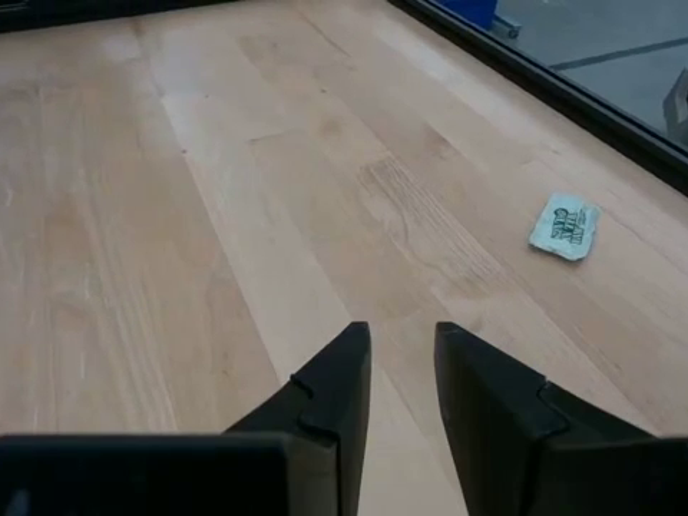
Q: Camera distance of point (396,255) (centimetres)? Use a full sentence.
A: Point (396,255) lies at roughly 27 centimetres from the camera.
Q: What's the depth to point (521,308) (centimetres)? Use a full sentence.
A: Point (521,308) has a depth from the camera of 25 centimetres.
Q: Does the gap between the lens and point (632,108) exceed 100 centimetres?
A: yes
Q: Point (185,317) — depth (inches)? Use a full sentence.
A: Along the camera's viewing axis, point (185,317) is 9 inches out.
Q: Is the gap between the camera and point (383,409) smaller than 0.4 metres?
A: yes
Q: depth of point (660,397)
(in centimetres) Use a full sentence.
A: From the viewpoint of this photo, point (660,397) is 21 centimetres away.
